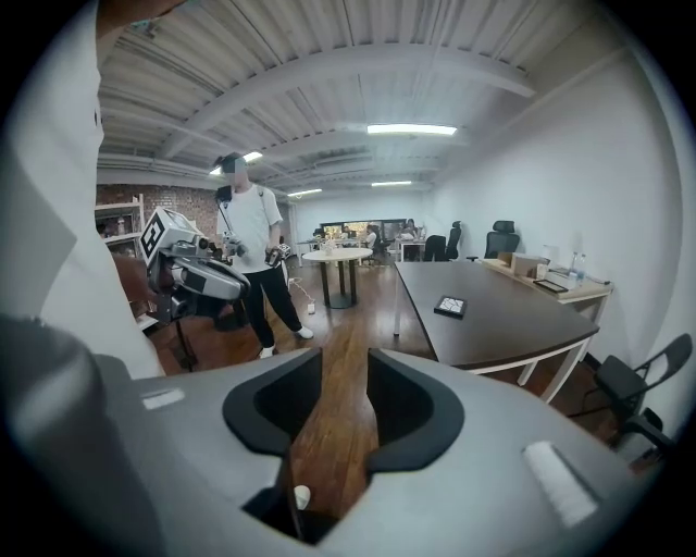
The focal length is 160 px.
(1) How far away does the surface at 318,330 sit from the point where this was shot, in feet?
Solution: I'd say 5 ft.
(2) How much distance separates the camera from the surface at 482,185, in feet?
Solution: About 6 ft.
(3) Estimate the camera's range to the surface at 352,242. Answer in feet.
Solution: I'd estimate 13 ft.
(4) I want to know how far the surface at 202,257 is from the surface at 210,192. Answer in feet.
Solution: Roughly 12 ft.
